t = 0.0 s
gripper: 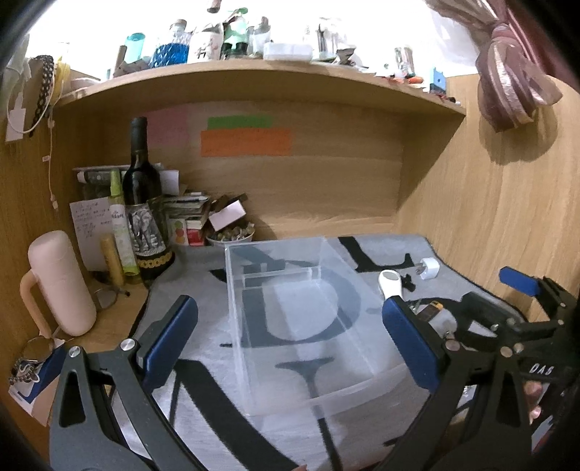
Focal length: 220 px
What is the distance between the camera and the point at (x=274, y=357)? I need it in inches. About 9.0 inches.
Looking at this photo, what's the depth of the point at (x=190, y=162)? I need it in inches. About 17.6 inches.
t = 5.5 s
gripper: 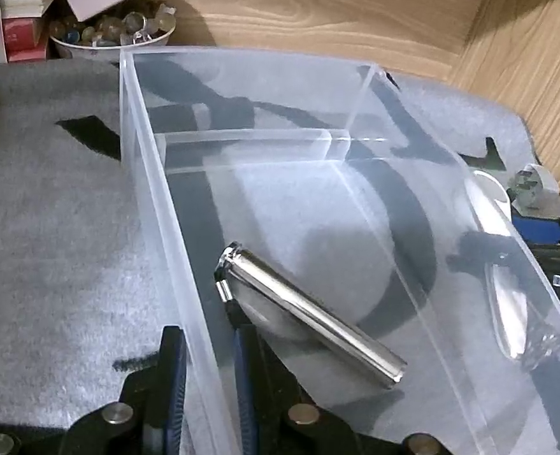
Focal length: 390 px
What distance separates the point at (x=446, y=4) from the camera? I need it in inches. About 16.6 inches.
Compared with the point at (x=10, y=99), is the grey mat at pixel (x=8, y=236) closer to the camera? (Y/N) Y.
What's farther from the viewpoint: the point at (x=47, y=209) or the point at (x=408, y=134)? The point at (x=408, y=134).
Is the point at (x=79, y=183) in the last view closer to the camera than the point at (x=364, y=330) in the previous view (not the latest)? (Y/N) Y.
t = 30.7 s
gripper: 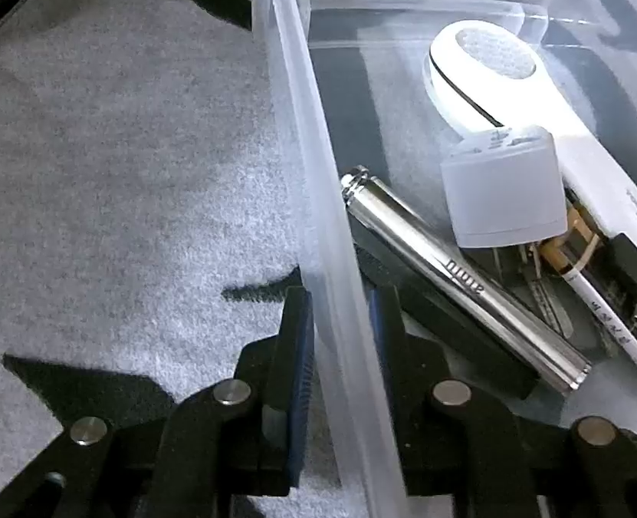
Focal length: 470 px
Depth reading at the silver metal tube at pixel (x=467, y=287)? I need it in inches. About 5.5 inches.
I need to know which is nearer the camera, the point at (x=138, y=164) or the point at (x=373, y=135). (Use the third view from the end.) The point at (x=138, y=164).
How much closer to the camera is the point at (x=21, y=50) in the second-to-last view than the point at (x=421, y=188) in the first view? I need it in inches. 10.7 inches.
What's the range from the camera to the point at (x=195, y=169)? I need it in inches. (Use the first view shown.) About 17.9 inches.
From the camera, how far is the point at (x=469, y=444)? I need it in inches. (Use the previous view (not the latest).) About 6.6 inches.
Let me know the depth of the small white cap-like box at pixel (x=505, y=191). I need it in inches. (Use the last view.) About 5.0 inches.
